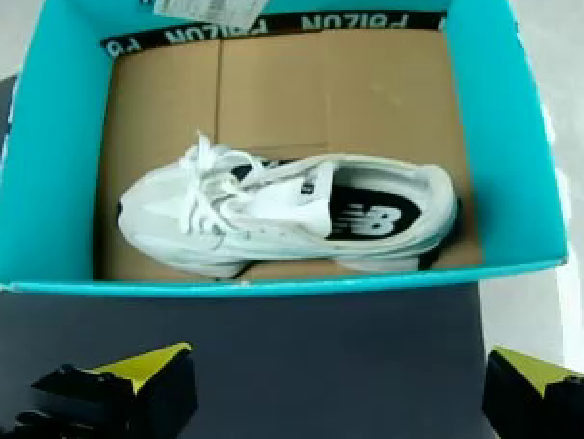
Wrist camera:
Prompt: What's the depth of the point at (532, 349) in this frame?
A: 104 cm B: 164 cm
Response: A: 104 cm

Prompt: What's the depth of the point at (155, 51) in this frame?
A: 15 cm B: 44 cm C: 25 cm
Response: B: 44 cm

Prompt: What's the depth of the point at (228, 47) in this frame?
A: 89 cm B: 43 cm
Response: B: 43 cm

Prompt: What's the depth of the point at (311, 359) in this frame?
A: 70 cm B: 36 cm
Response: B: 36 cm

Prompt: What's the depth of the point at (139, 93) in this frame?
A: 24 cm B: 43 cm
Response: B: 43 cm

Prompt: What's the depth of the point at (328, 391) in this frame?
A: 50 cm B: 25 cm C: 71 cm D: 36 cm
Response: D: 36 cm

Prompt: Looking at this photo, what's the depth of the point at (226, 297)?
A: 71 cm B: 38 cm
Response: B: 38 cm

